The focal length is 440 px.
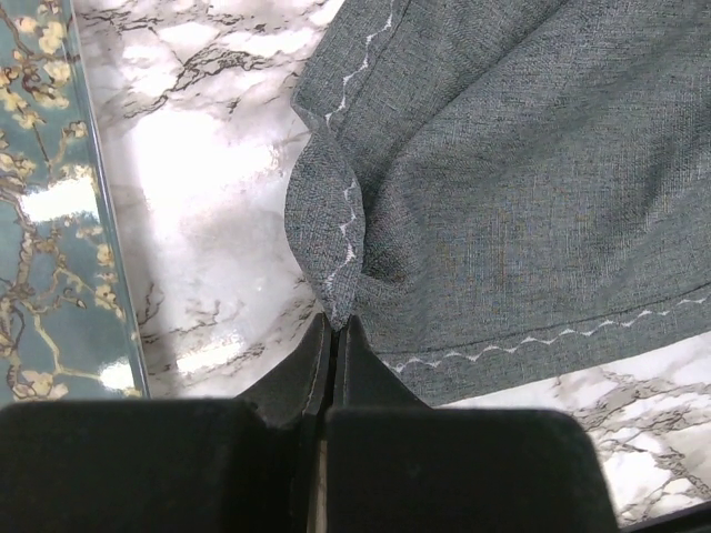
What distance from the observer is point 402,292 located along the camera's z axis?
0.679 feet

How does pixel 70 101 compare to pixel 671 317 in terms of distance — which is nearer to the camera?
pixel 70 101

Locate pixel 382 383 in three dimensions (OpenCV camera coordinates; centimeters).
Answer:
(0.5, 2.3, 8.8)

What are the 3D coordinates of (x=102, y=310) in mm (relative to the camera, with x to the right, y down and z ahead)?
(-120, 18, 203)

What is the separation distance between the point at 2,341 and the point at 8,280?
2.9 centimetres

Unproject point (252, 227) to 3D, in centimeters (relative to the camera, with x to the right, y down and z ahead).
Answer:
(-5.1, -2.1, 20.9)

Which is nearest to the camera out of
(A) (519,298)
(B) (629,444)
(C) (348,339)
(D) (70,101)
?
(C) (348,339)

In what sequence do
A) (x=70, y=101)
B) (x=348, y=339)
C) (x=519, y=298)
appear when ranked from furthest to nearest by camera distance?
(x=519, y=298)
(x=70, y=101)
(x=348, y=339)

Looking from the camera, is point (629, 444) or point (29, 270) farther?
point (629, 444)

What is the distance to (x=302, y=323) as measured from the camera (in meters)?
0.220

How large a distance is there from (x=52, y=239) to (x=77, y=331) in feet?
0.144

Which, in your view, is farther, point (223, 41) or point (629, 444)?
point (629, 444)

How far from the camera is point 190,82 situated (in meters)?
0.194

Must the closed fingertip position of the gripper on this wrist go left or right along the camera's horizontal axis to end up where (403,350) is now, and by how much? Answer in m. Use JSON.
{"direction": "right", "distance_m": 0.030}

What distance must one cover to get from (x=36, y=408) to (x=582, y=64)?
0.763 feet

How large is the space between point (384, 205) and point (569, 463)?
0.574 feet

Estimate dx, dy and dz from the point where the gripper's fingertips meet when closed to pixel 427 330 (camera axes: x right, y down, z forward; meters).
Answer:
(0.042, 0.011, 0.074)

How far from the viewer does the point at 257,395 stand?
81 millimetres

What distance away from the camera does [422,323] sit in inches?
8.68

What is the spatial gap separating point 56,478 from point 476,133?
200 mm

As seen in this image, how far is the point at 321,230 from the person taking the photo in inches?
5.80

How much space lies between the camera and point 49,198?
191mm

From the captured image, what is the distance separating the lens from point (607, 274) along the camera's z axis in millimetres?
226

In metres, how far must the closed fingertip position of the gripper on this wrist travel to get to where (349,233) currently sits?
0.032

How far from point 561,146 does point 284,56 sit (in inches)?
5.52

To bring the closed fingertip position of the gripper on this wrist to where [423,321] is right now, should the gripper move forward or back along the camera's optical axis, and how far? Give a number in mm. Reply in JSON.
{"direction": "forward", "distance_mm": 71}

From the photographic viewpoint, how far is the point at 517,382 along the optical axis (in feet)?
0.764
